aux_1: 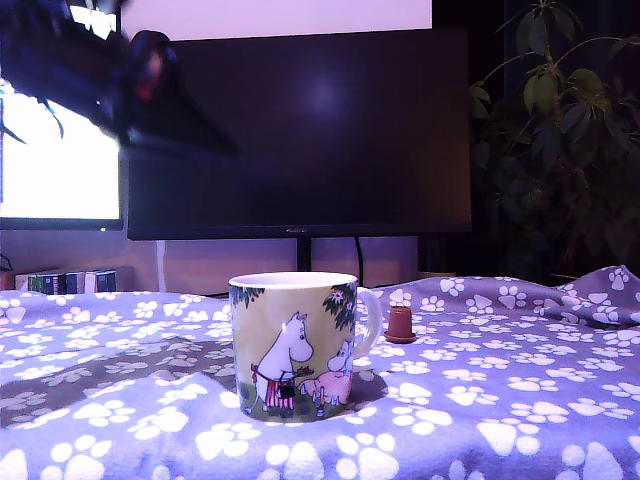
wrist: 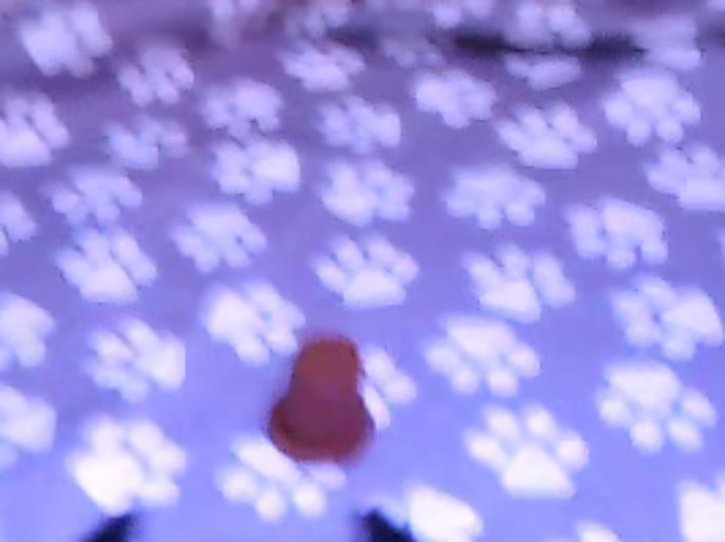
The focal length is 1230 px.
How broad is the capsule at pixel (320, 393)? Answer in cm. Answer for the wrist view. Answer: 2.6 cm
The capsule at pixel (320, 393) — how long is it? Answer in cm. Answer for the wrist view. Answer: 3.7 cm
